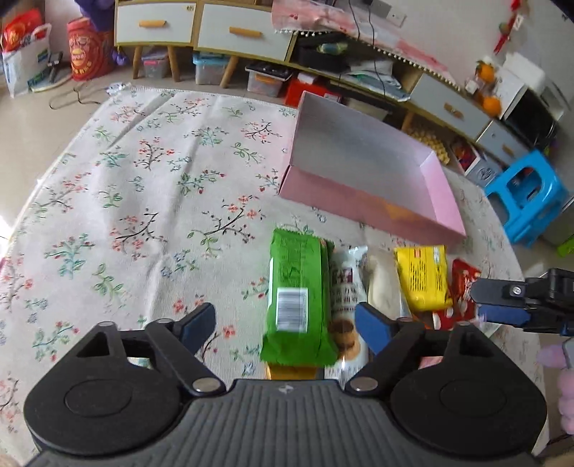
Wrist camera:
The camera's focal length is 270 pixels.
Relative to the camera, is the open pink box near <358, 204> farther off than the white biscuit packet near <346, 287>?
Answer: Yep
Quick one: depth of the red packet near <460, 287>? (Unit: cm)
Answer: The camera is 26.5 cm from the red packet near <460, 287>.
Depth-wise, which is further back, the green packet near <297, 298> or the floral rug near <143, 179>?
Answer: The floral rug lies farther out.
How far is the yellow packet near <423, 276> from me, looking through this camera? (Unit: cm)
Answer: 23.9 cm.
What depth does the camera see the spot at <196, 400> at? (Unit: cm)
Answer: About 5.3 cm from the camera.
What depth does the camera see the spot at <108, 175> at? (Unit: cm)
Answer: It's roughly 24.0 cm from the lens.
